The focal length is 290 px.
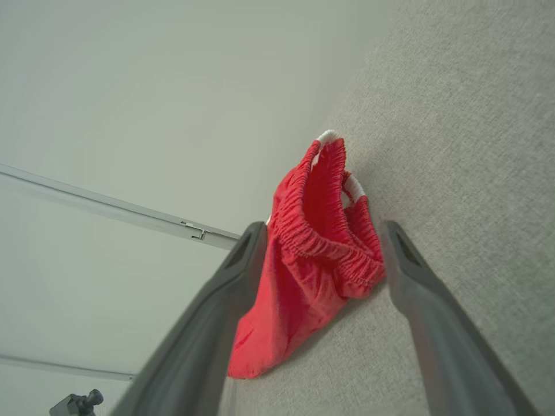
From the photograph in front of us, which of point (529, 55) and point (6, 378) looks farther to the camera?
point (6, 378)

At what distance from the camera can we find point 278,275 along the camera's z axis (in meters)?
0.17

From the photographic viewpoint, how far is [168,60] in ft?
1.91

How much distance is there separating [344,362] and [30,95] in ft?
2.44

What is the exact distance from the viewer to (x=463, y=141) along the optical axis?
0.448ft

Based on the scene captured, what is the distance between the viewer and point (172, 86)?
610mm

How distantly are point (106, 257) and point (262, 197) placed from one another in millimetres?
468

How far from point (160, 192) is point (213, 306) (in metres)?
0.74

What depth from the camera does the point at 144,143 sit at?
2.228ft

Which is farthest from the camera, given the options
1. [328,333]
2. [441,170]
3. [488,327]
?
[328,333]

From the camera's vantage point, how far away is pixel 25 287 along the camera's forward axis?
87.3cm

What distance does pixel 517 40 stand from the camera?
0.12m

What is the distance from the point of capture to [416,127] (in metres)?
0.18

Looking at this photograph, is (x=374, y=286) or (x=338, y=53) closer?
(x=374, y=286)

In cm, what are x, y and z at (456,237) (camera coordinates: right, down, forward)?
(8.5, 1.4, 12.6)

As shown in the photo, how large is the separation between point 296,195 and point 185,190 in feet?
2.12

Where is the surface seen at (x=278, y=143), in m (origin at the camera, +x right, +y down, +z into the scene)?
(0.006, -0.153, 0.688)

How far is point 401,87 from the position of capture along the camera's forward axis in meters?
0.21

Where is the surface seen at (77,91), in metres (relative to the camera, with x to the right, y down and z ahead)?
(-0.393, -0.230, 0.605)

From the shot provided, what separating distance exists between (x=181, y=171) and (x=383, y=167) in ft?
2.01

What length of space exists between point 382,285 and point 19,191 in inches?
33.41

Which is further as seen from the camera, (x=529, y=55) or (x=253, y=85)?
(x=253, y=85)

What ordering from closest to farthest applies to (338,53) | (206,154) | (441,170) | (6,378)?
(441,170)
(338,53)
(206,154)
(6,378)
